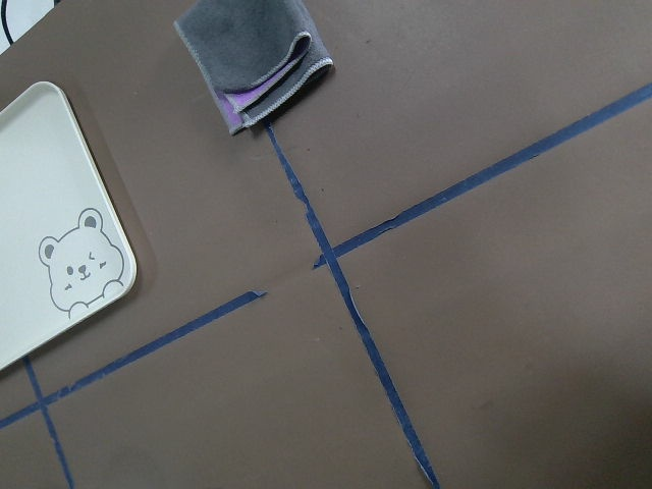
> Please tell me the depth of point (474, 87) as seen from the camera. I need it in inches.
Close to 15.4 in.
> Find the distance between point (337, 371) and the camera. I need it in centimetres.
Its depth is about 43.0 cm.
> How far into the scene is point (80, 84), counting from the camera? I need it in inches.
I'd estimate 20.8 in.
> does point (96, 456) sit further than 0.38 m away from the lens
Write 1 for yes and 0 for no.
1
